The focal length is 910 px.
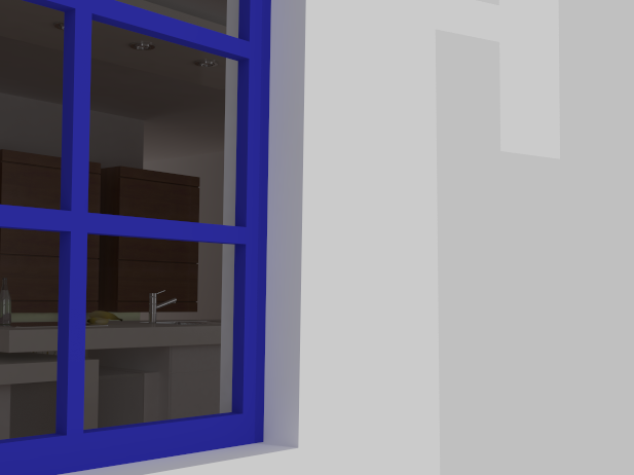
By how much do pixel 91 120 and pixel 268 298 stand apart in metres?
6.33

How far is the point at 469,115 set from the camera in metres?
2.11

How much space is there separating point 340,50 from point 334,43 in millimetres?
21

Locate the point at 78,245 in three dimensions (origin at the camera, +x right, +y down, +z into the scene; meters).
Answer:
(-0.36, 0.01, 1.36)

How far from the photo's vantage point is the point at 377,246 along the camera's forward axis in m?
1.82

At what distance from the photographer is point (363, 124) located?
179 cm

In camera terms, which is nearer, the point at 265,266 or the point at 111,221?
the point at 111,221

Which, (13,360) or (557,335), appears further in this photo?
(13,360)

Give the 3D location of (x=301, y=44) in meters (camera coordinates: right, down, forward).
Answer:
(-0.03, -0.35, 1.66)

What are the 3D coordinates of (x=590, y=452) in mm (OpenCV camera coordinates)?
(760, 601, 2587)

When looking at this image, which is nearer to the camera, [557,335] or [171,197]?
[557,335]

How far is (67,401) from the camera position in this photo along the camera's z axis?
1.33 metres

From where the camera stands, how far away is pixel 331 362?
1694 millimetres

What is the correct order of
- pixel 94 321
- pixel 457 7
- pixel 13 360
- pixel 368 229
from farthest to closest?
pixel 94 321, pixel 13 360, pixel 457 7, pixel 368 229

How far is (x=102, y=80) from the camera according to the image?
656 centimetres

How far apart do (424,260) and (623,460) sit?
1230 millimetres

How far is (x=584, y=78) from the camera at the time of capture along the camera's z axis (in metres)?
2.59

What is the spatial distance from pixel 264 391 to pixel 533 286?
0.94 m

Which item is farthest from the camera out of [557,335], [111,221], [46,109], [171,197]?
[171,197]

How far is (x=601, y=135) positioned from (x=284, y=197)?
1.35 meters

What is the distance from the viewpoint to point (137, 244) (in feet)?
24.6

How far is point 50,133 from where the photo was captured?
24.0ft

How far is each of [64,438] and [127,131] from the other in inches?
270
